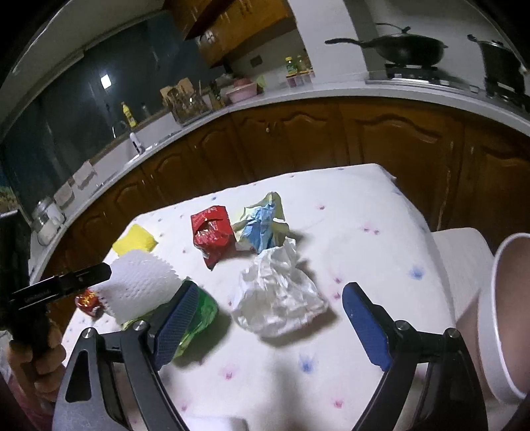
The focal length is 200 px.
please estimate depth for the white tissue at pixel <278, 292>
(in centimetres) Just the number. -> 15.7
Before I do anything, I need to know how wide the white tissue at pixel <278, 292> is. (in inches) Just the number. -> 2.8
